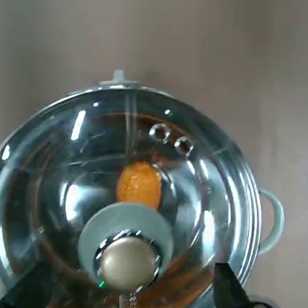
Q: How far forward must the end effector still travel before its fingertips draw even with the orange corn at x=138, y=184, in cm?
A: 13.0cm
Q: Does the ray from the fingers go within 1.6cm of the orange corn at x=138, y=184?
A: no
